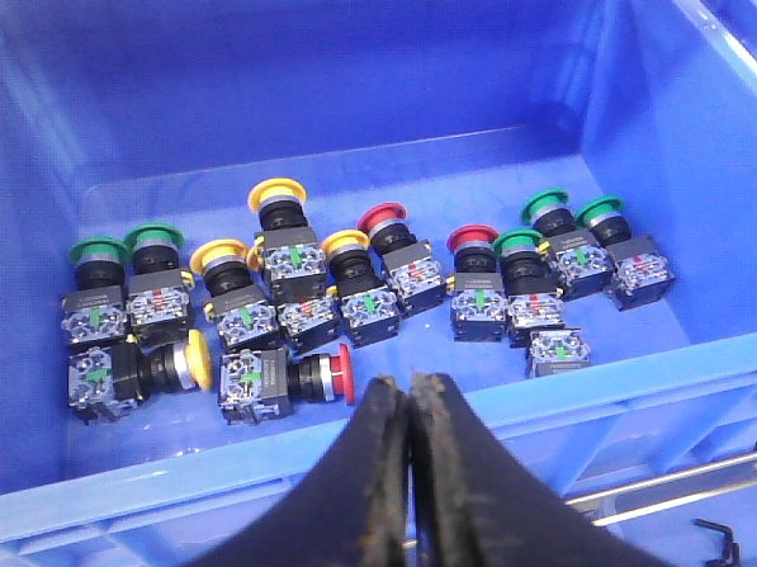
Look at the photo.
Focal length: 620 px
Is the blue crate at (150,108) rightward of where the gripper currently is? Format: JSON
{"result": false}
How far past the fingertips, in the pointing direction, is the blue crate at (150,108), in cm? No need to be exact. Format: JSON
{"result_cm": 35}
